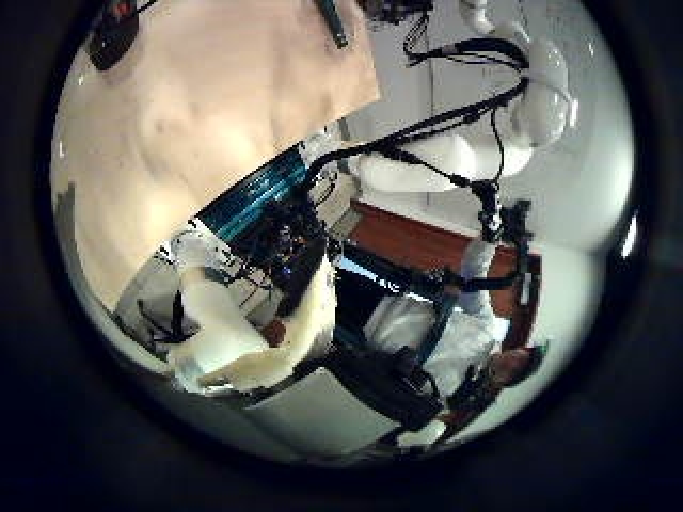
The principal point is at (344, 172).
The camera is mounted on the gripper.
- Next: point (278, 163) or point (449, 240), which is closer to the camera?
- point (278, 163)
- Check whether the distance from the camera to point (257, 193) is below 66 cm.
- yes
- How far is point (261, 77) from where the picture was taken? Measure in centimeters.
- approximately 30.5 cm
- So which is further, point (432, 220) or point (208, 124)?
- point (432, 220)
